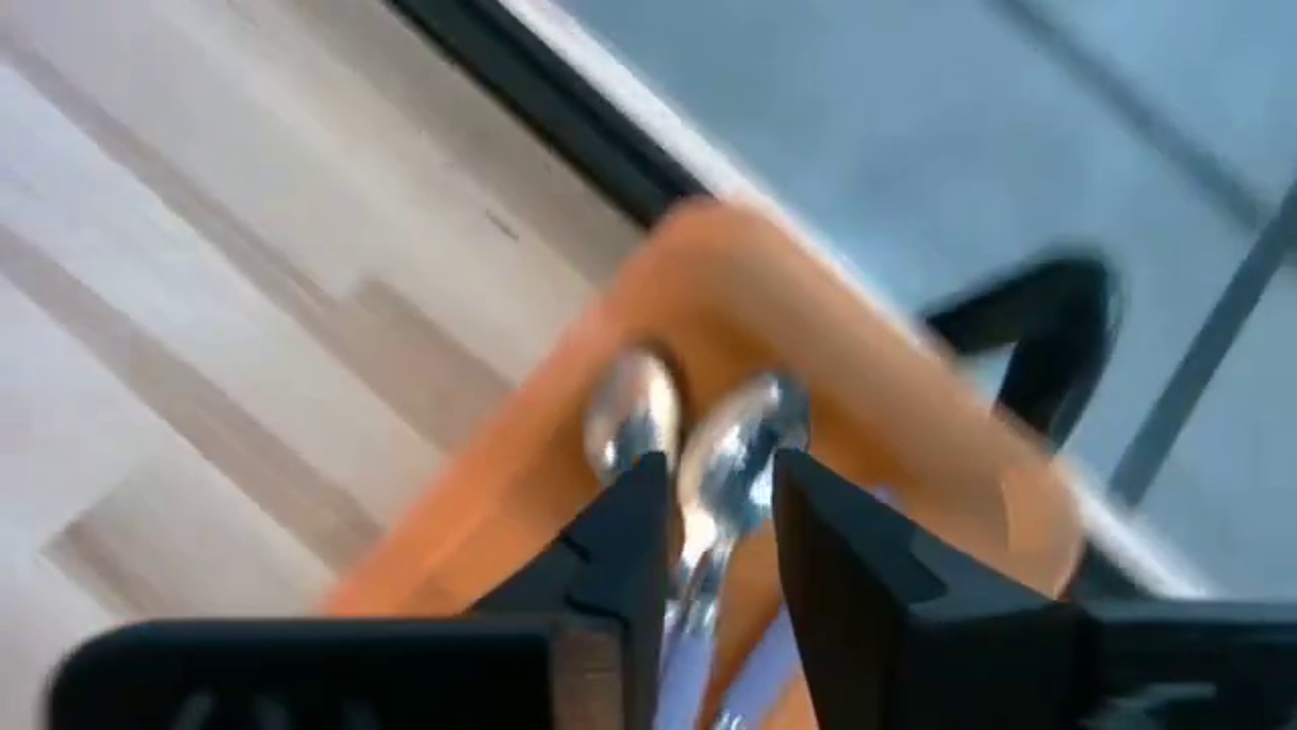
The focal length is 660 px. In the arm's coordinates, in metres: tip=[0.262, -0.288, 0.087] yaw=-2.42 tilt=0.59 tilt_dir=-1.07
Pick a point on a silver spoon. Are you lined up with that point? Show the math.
Silver spoon: pixel (633, 412)
Going straight down, the gripper lands at: (649, 491)
Offset right in the image: about -0.008 m
Offset up in the image: about 0.020 m
Image right, in the arm's axes = (cos(yaw), sin(yaw)) = (cos(-2.42), sin(-2.42)) = (-0.751, -0.661)
Image up, in the arm's axes = (-sin(yaw), cos(yaw)) = (0.661, -0.751)
Move = offset right * image right + offset up * image up = -0.008 * (-0.751, -0.661) + 0.020 * (0.661, -0.751) = (0.019, -0.010) m
Target = tip + move = (0.262, -0.288) + (0.019, -0.010) = (0.281, -0.298) m
Distance to move = sqrt(0.019^2 + (-0.010)^2) = 0.021 m
Lined up (within 0.02 m)? 0.021 >= 0.02, so no
